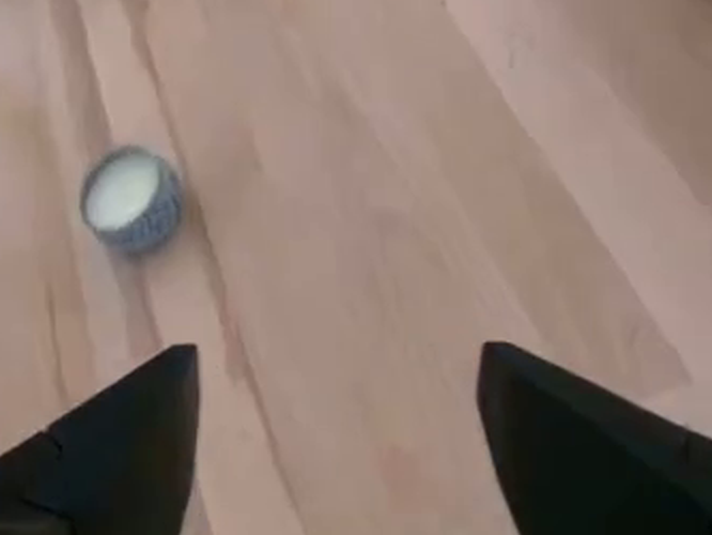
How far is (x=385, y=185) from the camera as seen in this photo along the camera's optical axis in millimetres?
393

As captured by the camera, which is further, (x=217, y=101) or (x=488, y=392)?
(x=217, y=101)

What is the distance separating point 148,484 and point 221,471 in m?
0.297

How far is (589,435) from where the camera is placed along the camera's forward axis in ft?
0.255

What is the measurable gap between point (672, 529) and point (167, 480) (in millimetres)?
55

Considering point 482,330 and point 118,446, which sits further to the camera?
point 482,330

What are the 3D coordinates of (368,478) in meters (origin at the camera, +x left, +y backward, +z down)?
(-0.005, -0.336, 0.101)

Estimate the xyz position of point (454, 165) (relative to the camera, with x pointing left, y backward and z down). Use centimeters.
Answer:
(-5.2, -38.6, -5.6)

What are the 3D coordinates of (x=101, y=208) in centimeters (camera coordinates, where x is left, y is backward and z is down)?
(15.9, -41.5, -3.7)

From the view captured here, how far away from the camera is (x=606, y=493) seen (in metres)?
0.075

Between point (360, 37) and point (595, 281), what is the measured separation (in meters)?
0.211

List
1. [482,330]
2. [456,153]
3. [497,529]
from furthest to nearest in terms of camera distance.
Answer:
[456,153]
[482,330]
[497,529]

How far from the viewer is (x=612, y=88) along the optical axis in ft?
1.237

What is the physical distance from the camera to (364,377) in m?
0.355

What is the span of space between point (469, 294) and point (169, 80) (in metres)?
0.264

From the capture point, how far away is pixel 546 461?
0.088 metres

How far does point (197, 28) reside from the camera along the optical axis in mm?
485

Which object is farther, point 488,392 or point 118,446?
point 488,392

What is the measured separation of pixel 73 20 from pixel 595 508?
568 millimetres

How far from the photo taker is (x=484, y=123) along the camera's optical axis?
39.0 cm

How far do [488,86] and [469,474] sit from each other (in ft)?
0.689

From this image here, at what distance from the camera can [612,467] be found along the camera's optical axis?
0.242 ft

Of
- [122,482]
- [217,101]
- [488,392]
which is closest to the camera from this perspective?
[122,482]
